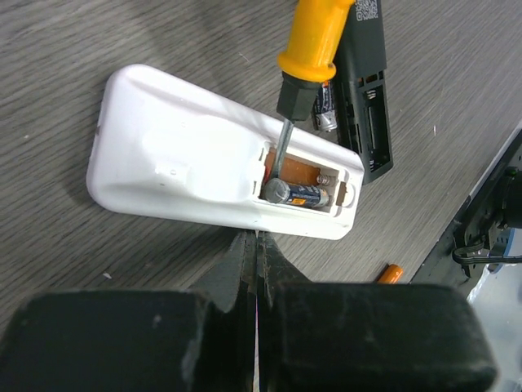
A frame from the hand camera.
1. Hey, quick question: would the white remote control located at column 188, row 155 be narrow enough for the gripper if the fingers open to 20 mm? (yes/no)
no
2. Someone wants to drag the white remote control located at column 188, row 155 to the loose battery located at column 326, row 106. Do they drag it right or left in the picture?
right
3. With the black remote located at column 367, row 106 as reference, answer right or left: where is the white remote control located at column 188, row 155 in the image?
left
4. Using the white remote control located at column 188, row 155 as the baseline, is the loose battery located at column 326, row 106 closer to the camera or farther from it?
farther
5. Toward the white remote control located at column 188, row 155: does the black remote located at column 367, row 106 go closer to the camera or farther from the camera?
closer
